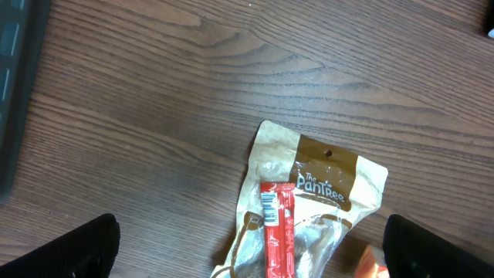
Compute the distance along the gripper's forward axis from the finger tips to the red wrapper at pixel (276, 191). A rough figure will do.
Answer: 13cm.
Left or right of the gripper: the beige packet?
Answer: Right.
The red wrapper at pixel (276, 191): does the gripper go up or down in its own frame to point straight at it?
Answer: Down.
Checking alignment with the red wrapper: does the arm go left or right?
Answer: Right.
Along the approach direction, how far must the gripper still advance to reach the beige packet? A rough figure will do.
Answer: 14cm.
